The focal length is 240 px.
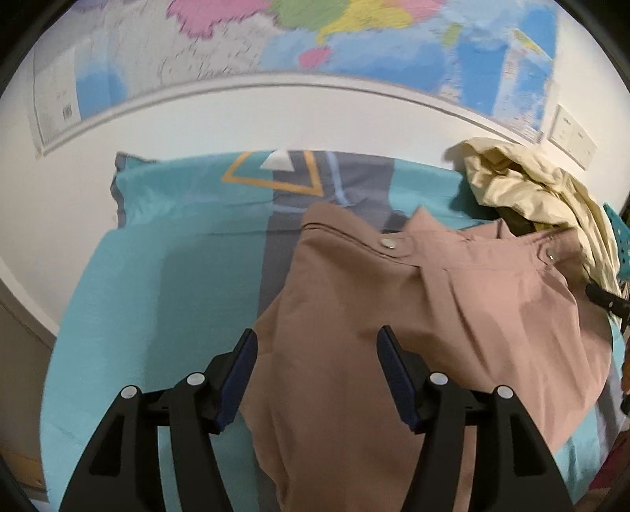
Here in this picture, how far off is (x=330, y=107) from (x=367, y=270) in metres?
0.23

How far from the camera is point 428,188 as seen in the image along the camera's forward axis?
340 mm

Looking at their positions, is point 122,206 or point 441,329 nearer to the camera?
point 441,329

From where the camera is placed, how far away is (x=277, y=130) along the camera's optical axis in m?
0.28

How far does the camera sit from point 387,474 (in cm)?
9.5

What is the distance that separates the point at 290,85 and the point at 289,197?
157mm

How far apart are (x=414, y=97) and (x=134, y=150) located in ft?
1.35

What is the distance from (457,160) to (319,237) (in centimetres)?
31.9

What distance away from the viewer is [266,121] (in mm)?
267

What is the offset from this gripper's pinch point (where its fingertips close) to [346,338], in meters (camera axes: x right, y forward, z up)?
(0.019, 0.015, -0.007)

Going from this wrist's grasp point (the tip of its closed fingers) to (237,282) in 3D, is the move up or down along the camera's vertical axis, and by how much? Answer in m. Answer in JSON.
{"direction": "up", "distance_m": 0.025}

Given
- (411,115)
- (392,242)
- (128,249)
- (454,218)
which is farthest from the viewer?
(454,218)

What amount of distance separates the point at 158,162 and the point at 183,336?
27.5 centimetres

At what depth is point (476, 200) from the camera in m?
0.34

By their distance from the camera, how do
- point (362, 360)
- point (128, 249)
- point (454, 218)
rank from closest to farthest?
point (362, 360)
point (128, 249)
point (454, 218)

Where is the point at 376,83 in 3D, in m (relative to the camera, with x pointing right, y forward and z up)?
(0.076, 0.234, 0.241)

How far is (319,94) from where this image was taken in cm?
24.5

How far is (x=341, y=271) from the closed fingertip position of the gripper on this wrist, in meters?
0.05

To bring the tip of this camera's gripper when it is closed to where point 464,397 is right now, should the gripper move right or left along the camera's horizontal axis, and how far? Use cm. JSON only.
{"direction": "right", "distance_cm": 5.4}

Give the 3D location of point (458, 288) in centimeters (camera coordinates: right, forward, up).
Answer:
(11.7, 17.5, -1.4)

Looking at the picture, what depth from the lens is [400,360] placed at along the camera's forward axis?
3.37 inches

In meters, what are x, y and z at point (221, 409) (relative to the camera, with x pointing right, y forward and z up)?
(-0.031, 0.065, -0.045)

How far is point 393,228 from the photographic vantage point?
10.70 inches

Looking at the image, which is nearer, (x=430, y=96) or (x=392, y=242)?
(x=392, y=242)

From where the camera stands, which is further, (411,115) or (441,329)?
(411,115)

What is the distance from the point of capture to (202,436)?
50 mm

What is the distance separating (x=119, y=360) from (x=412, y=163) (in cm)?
43.4
